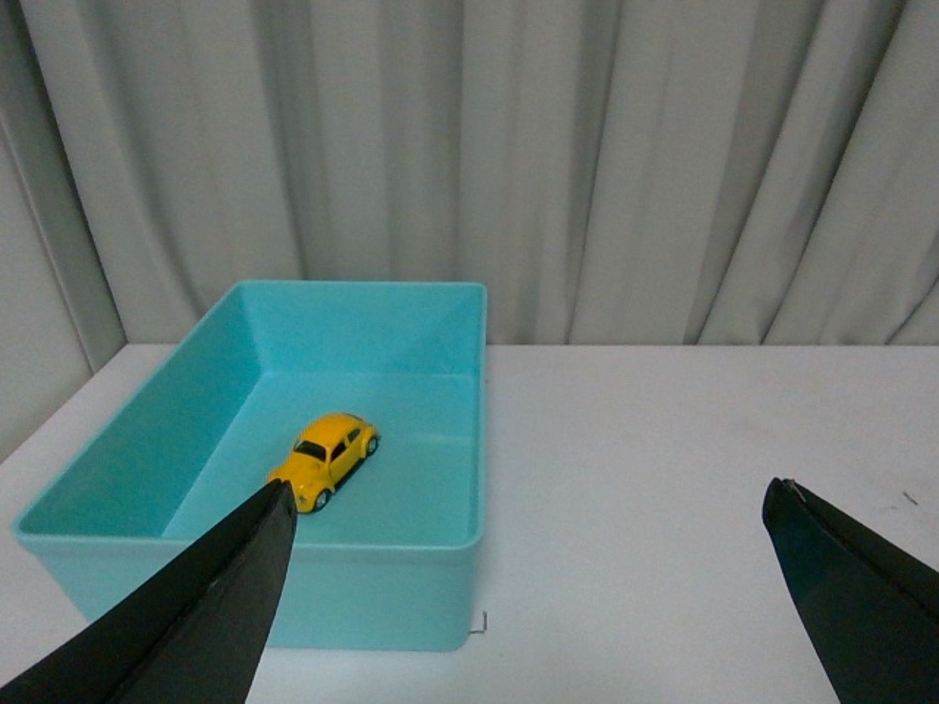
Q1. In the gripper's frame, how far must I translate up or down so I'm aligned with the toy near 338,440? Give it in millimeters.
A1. down: 199 mm

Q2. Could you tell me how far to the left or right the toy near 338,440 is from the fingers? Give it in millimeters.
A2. left: 105 mm

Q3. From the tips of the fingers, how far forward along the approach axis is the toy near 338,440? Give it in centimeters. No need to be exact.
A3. 27 cm

